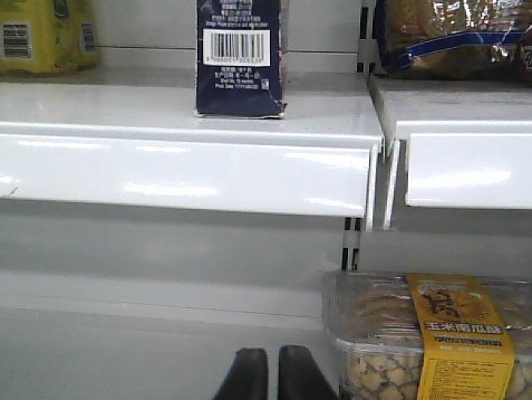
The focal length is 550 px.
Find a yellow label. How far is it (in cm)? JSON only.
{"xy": [468, 356], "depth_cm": 46.5}
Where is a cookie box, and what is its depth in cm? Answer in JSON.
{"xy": [367, 307], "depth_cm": 53.8}
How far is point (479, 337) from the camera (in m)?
0.477
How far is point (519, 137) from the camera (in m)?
0.213
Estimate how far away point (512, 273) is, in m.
0.607
